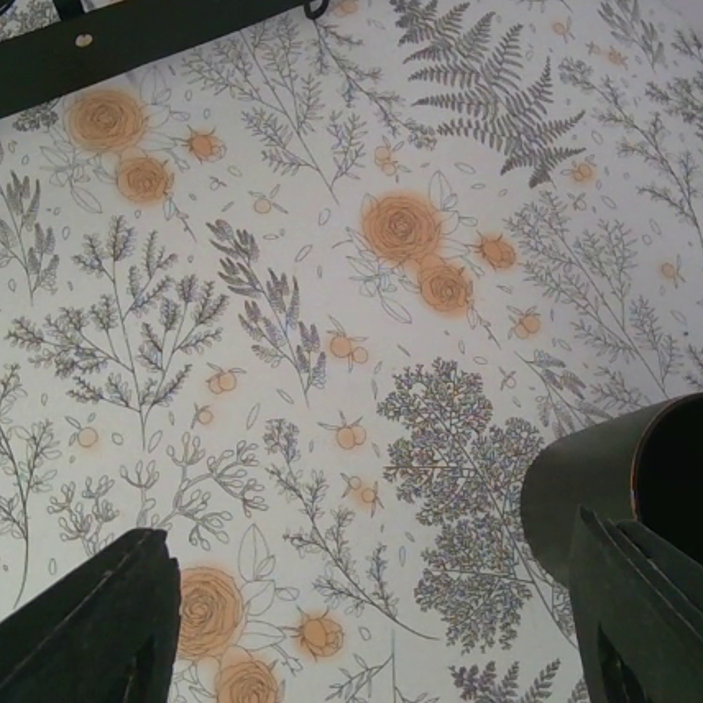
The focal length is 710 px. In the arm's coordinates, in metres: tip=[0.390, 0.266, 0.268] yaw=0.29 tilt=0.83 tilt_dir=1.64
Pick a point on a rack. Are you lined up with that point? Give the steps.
Rack: at (5, 63)
Spot straight below the gripper: (269, 576)
Error right in the image ≈ -0.139 m
Error up in the image ≈ 0.220 m
Image right, in the arm's axes = (cos(yaw), sin(yaw)) = (cos(0.29), sin(0.29)) = (0.958, 0.286)
Image up, in the arm's axes = (-sin(yaw), cos(yaw)) = (-0.286, 0.958)
Move = error right · image right + error up · image up = -0.139 · (0.958, 0.286) + 0.220 · (-0.286, 0.958) = (-0.196, 0.171) m
New position = tip + move = (0.390, 0.266) + (-0.196, 0.171) = (0.194, 0.437) m
Distance to move = √((-0.196)² + 0.171²) = 0.260 m
Lined up (within 0.02 m)? 0.260 ≥ 0.02, so no
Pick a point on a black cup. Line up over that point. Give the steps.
Black cup: at (702, 496)
Spot straight below the gripper: (269, 576)
Error right in the image ≈ 0.190 m
Error up in the image ≈ 0.034 m
Image right, in the arm's axes = (cos(yaw), sin(yaw)) = (cos(0.29), sin(0.29)) = (0.958, 0.286)
Image up, in the arm's axes = (-sin(yaw), cos(yaw)) = (-0.286, 0.958)
Move = error right · image right + error up · image up = 0.190 · (0.958, 0.286) + 0.034 · (-0.286, 0.958) = (0.172, 0.087) m
New position = tip + move = (0.390, 0.266) + (0.172, 0.087) = (0.562, 0.353) m
Distance to move = √(0.172² + 0.087²) = 0.193 m
Already lined up (within 0.02 m)? 0.193 ≥ 0.02, so no
